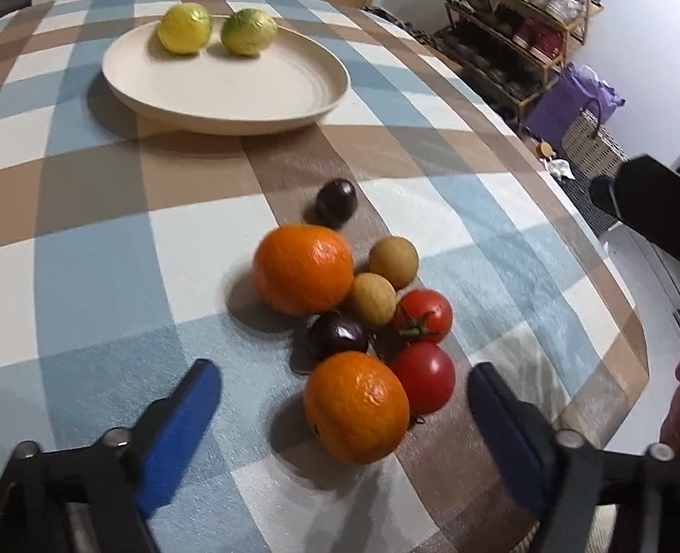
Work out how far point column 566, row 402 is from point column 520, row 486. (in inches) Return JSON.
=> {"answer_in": 6.7}
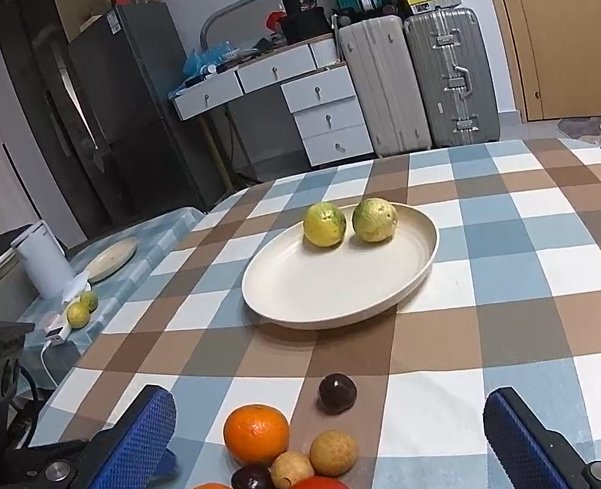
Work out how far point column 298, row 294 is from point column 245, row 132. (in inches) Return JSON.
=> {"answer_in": 90.2}
